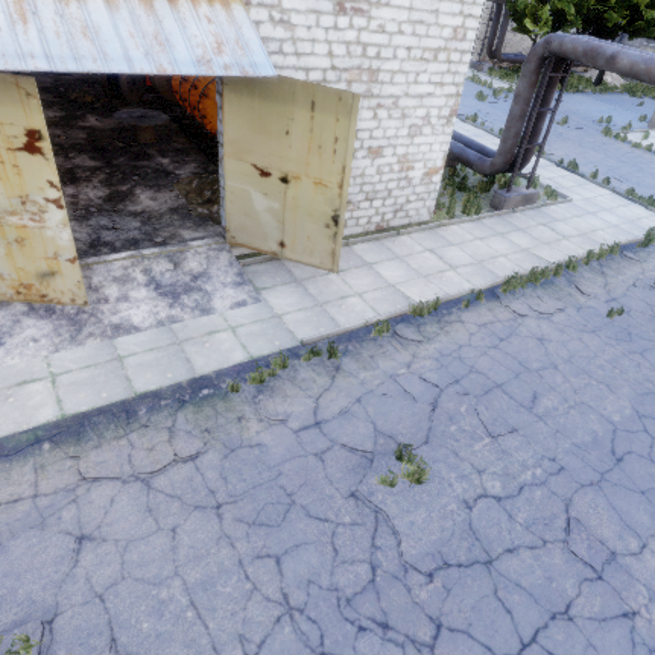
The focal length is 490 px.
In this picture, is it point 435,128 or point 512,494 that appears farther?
point 435,128

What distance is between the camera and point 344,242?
1276 centimetres

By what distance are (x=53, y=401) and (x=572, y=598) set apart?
8.01m

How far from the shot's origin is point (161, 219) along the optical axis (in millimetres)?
12340

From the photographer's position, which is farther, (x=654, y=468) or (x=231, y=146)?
(x=231, y=146)

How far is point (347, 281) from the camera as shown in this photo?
11.5 metres

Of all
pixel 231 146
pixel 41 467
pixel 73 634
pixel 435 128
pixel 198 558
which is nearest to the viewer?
pixel 73 634

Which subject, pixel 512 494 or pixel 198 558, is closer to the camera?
pixel 198 558

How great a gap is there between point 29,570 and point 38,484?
1.21m

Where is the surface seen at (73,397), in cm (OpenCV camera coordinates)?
(-393, 108, 822)

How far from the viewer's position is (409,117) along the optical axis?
12.0 metres

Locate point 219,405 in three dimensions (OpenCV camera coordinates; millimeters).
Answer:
(-1719, 1259, 8310)

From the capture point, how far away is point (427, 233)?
1396cm

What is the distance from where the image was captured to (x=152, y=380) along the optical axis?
339 inches

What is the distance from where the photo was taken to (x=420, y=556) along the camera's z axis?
21.2 feet

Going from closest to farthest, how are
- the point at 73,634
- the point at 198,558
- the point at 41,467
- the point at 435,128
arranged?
the point at 73,634 < the point at 198,558 < the point at 41,467 < the point at 435,128

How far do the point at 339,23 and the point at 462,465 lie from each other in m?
8.93

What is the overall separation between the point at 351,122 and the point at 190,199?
19.0ft

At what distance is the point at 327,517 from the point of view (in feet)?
22.6

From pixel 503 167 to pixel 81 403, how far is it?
13.7 metres

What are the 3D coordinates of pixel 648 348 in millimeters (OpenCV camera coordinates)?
(7464, 496, 10530)

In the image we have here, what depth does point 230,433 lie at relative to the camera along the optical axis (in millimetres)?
7868

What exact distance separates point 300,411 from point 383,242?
21.4 ft
